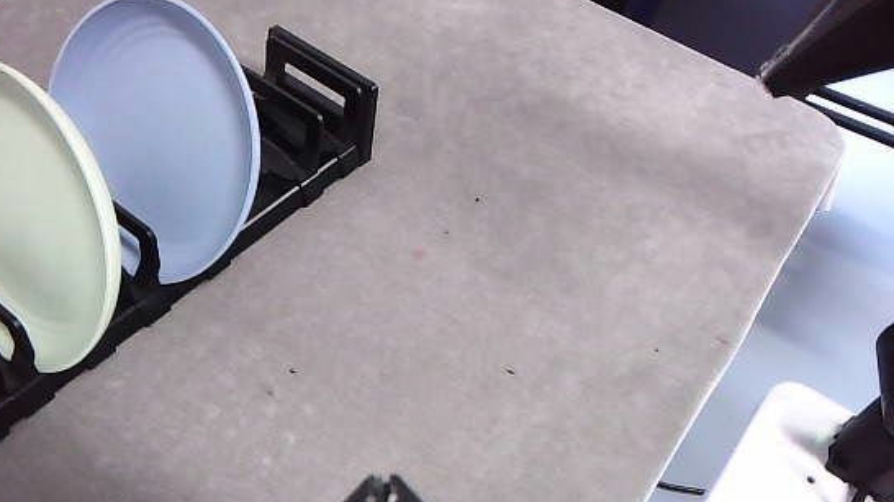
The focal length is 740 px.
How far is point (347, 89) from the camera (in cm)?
62.8
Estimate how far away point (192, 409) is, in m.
0.518
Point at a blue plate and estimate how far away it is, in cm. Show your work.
Position in the image: (166, 129)
Endpoints: (101, 2), (236, 236)
Size in pixels = sqrt((236 - 101)^2 + (236 - 2)^2) = 270 px
Physical size ≈ 18.4 cm
Distance = focal length * physical size / size in pixels = 740 * 18.4 / 270 = 50.4 cm
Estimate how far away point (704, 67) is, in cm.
82.5
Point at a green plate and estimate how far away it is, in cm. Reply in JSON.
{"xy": [9, 210], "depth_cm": 49.0}
